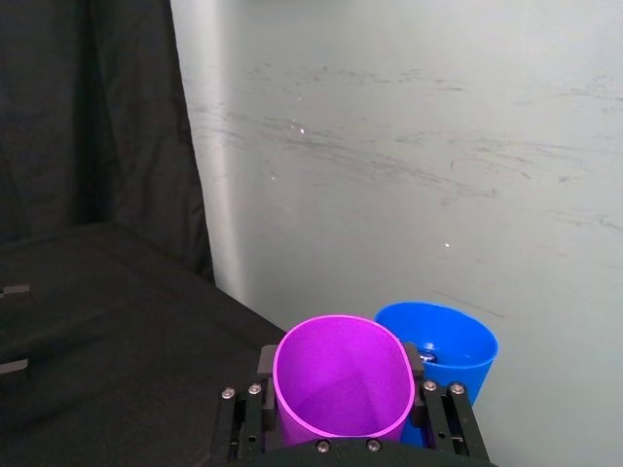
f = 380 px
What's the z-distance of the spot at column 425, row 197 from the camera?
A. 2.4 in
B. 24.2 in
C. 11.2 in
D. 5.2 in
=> B. 24.2 in
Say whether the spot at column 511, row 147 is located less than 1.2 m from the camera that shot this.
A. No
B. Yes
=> B. Yes
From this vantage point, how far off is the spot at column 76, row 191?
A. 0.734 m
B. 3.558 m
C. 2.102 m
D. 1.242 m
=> A. 0.734 m
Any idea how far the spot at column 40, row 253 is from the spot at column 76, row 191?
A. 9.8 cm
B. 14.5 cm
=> B. 14.5 cm
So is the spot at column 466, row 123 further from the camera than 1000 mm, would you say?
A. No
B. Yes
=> A. No
